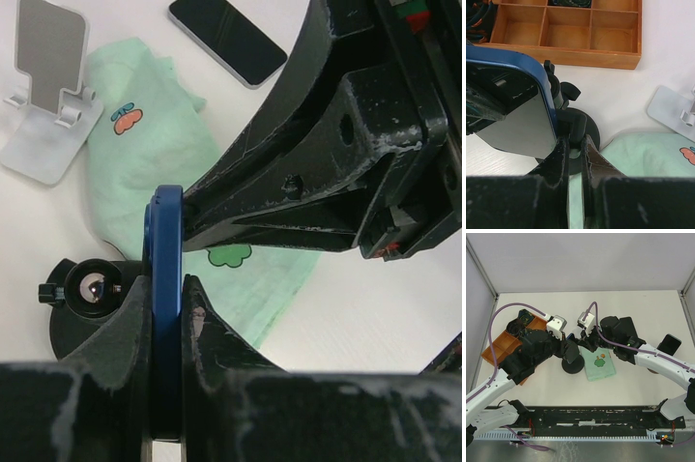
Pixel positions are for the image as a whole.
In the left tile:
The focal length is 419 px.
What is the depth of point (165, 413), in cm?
10.0
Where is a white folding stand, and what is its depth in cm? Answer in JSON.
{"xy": [46, 107], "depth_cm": 38.0}
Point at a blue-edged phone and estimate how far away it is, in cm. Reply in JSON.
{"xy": [166, 262], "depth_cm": 10.9}
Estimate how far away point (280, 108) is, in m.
0.139
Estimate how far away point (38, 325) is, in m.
0.368
